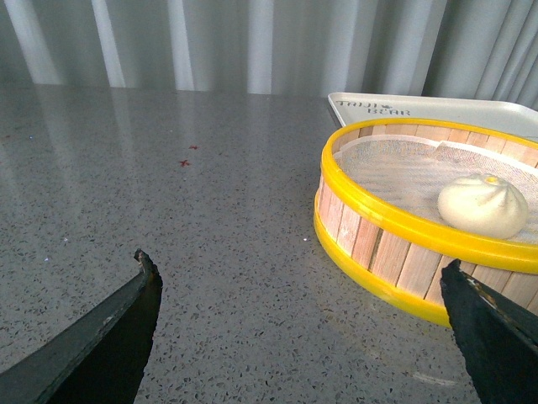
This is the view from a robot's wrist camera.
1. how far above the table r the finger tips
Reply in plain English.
The tool tip's height over the table is 0.100 meters.
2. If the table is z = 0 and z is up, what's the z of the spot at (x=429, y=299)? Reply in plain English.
The spot at (x=429, y=299) is 0.017 meters above the table.
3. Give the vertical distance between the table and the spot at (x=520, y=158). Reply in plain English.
Measured up from the table, the spot at (x=520, y=158) is at 0.049 meters.
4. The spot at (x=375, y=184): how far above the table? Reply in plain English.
Relative to the table, the height of the spot at (x=375, y=184) is 0.029 meters.
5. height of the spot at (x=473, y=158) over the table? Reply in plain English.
Relative to the table, the height of the spot at (x=473, y=158) is 0.037 meters.
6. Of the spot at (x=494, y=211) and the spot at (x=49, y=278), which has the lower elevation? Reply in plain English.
Of the spot at (x=494, y=211) and the spot at (x=49, y=278), the spot at (x=49, y=278) is lower.
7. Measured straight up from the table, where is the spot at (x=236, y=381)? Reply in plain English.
Relative to the table, the height of the spot at (x=236, y=381) is 0.000 meters.
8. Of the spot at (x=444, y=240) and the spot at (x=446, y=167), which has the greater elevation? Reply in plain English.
The one that's higher is the spot at (x=444, y=240).
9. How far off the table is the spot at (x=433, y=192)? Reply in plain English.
The spot at (x=433, y=192) is 0.028 meters above the table.
